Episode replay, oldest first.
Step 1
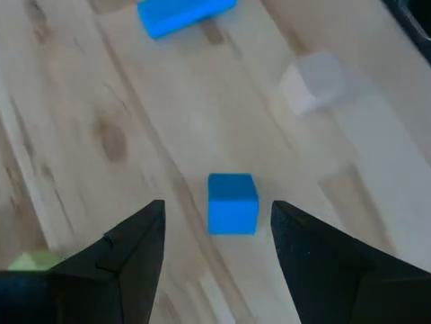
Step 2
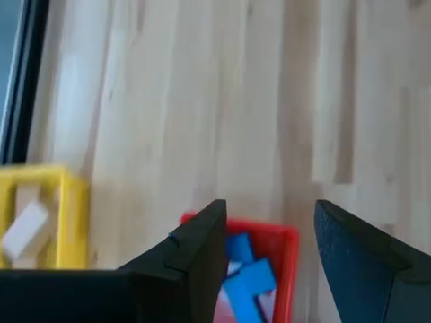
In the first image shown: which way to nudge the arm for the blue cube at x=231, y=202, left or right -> right
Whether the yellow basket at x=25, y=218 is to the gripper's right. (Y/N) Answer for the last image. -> N
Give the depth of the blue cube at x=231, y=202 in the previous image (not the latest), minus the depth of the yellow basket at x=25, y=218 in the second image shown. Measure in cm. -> -13.6
